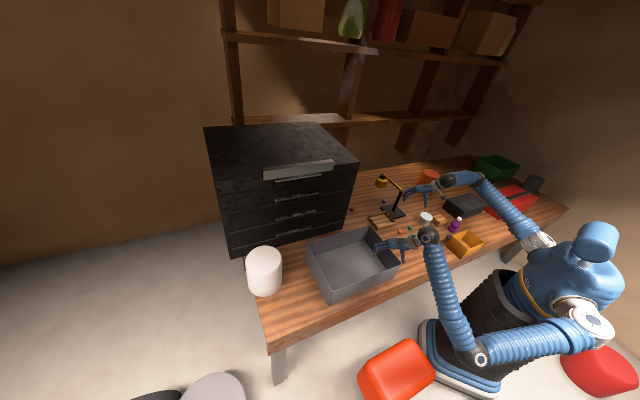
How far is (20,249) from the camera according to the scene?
78.58 inches

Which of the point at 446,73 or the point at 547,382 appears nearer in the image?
the point at 547,382

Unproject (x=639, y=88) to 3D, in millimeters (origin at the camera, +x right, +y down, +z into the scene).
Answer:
(2534, -884, 1808)

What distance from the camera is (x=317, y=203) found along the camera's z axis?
134.2 cm

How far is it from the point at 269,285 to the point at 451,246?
1.249 meters

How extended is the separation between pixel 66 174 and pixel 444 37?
3.223m

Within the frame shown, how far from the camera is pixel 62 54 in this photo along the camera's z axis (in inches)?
55.93

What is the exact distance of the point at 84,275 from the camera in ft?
6.687

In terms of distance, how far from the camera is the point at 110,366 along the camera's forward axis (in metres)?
1.580

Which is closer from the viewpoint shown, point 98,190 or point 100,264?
point 98,190

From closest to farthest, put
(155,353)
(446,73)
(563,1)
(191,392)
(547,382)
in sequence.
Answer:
(191,392)
(155,353)
(547,382)
(563,1)
(446,73)

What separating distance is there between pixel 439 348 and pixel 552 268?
3.190ft

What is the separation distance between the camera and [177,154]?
2072mm

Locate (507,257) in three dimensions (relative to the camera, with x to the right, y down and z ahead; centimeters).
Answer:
(225.3, 69.1, 273.8)

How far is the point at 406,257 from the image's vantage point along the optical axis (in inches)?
59.04

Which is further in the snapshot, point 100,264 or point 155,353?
point 100,264

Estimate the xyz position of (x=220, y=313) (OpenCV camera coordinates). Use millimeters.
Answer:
(-845, 964, 1935)

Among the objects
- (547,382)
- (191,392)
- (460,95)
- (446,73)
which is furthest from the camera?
(460,95)

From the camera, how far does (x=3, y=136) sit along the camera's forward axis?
1529 millimetres

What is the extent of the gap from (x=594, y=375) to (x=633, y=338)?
839 millimetres

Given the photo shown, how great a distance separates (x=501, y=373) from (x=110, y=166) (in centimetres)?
330.1

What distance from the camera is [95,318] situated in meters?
1.791

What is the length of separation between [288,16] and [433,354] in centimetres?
247.6
